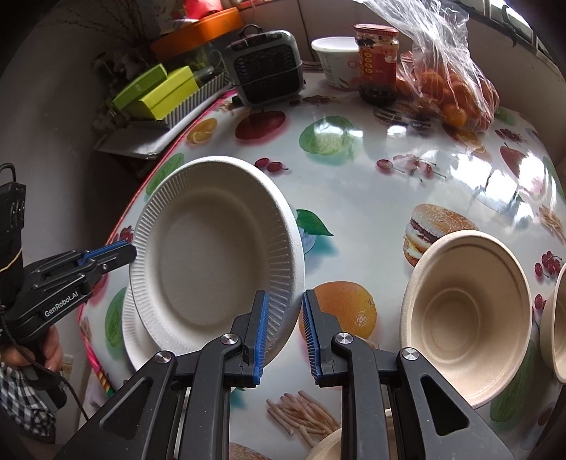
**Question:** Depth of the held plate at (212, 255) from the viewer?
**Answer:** 16.0 cm

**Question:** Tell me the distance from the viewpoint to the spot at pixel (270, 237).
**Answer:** 13.7 cm

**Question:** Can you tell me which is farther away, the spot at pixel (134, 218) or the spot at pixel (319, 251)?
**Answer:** the spot at pixel (134, 218)

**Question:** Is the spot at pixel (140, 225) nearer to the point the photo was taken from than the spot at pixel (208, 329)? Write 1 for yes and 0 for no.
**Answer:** 0

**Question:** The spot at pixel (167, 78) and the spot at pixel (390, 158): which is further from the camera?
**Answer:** the spot at pixel (167, 78)

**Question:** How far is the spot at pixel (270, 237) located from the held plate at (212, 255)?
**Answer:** 5.2 cm

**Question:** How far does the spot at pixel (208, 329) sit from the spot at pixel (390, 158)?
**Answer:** 26.0 cm

